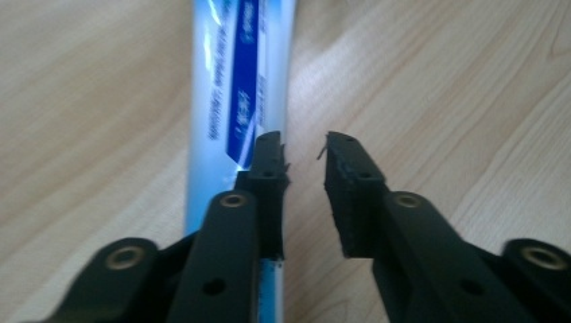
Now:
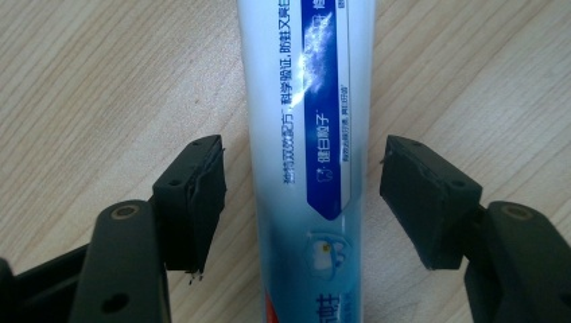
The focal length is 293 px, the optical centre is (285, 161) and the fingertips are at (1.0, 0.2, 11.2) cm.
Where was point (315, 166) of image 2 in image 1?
[234, 124]
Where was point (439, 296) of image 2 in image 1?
[369, 292]
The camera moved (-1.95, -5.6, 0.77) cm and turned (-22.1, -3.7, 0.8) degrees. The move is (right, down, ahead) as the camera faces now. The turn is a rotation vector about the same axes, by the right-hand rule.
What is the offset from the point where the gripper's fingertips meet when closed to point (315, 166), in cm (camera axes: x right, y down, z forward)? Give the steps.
Match in image 1: (234, 124)
Lens distortion: small
With the camera's turn undone = (234, 124) rotated by (22.1, 3.7, -0.8) degrees = (247, -2)
Parallax in y = -2 - 166 = -168 px
Pixels from centre = -2 - 161 = -163 px
Depth = (focal length · move down - pixels from centre · move ahead) / parallax = (293 · (-5.6) - (-163) · 0.77) / (-168) = (-1640.8 - (-125.51)) / (-168) = -1515.29 / (-168) = 9.0 cm
Right of the camera = (x - centre x) · depth / focal length = (315 - 285) · 9.0 / 293 = 0.9 cm
Down from the camera = (y - centre y) · depth / focal length = (166 - 161) · 9.0 / 293 = 0.2 cm
From the fingertips = (right, down, depth) - fingertips = (0.9, 0.2, 9.0) - (1.0, 0.2, 11.2) = (-0.1, 0.0, -2.2) cm
Between the fingers? yes
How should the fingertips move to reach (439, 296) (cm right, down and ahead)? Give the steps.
Match in image 1: (369, 292)
Lens distortion: small
With the camera's turn undone = (369, 292) rotated by (22.1, 3.7, -0.8) degrees = (383, 171)
Parallax in y = 171 - 296 = -125 px
Pixels from centre = 171 - 161 = 10 px
Depth = (focal length · move down - pixels from centre · move ahead) / parallax = (293 · (-5.6) - 10 · 0.77) / (-125) = (-1640.8 - 7.7) / (-125) = -1648.5 / (-125) = 13.2 cm
Right of the camera = (x - centre x) · depth / focal length = (439 - 285) · 13.2 / 293 = 6.9 cm
Down from the camera = (y - centre y) · depth / focal length = (296 - 161) · 13.2 / 293 = 6.1 cm
From the fingertips = (right, down, depth) - fingertips = (6.9, 6.1, 13.2) - (1.0, 0.2, 11.2) = (5.9, 5.9, 2.0) cm
Between the fingers? no
